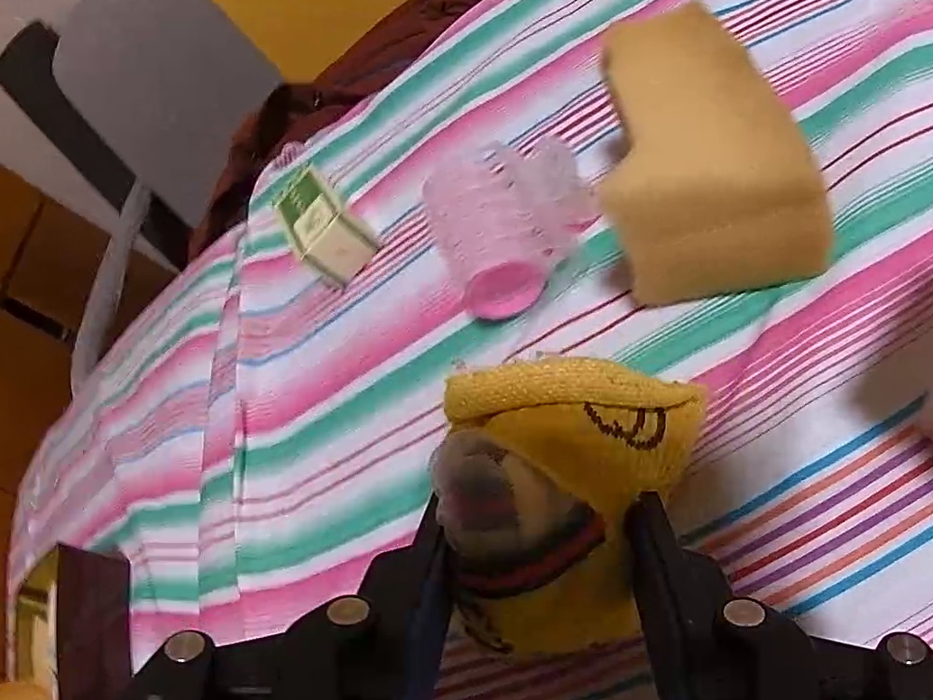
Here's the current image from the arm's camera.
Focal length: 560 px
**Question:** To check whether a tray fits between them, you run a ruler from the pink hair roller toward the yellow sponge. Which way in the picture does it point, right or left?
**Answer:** right

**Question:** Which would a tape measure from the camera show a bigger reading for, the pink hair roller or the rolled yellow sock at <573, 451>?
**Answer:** the pink hair roller

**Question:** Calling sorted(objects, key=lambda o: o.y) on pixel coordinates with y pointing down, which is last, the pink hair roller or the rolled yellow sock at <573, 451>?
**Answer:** the rolled yellow sock

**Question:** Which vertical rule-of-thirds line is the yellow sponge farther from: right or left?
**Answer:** left

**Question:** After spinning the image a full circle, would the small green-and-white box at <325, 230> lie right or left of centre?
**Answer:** left

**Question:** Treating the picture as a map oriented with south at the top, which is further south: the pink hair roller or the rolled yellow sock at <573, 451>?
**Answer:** the pink hair roller

